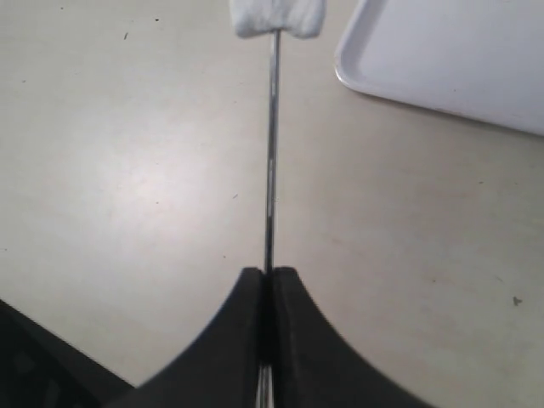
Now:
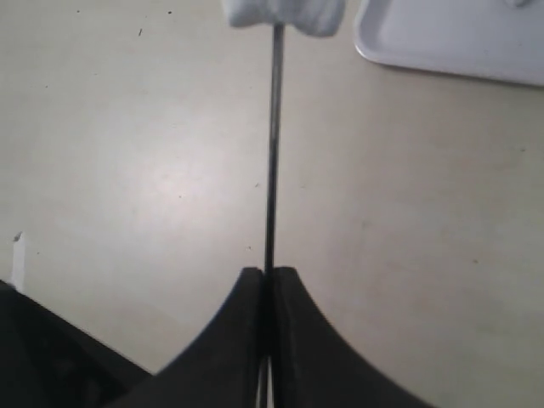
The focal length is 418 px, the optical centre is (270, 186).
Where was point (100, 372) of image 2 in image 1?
[66, 373]
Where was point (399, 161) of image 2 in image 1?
[370, 185]
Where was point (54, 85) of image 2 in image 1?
[32, 80]
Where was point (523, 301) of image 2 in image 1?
[473, 320]
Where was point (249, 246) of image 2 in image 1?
[224, 256]
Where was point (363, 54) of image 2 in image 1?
[343, 82]
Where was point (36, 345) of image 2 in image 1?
[0, 343]
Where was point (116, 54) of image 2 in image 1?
[99, 55]
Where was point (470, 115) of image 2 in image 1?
[436, 147]
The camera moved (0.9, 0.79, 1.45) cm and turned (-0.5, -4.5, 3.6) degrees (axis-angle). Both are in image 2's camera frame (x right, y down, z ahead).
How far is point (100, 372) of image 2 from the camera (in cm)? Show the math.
In image 1: (66, 373)
Lens distortion: small
With the camera's turn undone = (66, 373) rotated by (0.5, 4.5, -3.6) degrees = (117, 374)
Disparity in x = 117 - 100 = 17 px
Pixels from centre = 117 - 270 = -153 px
Depth = (focal length * move right - pixels from centre * move ahead) / disparity = (418 * 0.9 - (-153) * 1.45) / 17 = (376.2 - (-221.85)) / 17 = 598.05 / 17 = 35.2 cm
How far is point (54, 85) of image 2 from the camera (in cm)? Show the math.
In image 1: (32, 80)
Lens distortion: small
With the camera's turn undone = (32, 80) rotated by (0.5, 4.5, -3.6) degrees = (67, 94)
Disparity in x = 67 - 54 = 13 px
Pixels from centre = 67 - 270 = -203 px
Depth = (focal length * move right - pixels from centre * move ahead) / disparity = (418 * 0.9 - (-203) * 1.45) / 13 = (376.2 - (-294.35)) / 13 = 670.55 / 13 = 51.6 cm
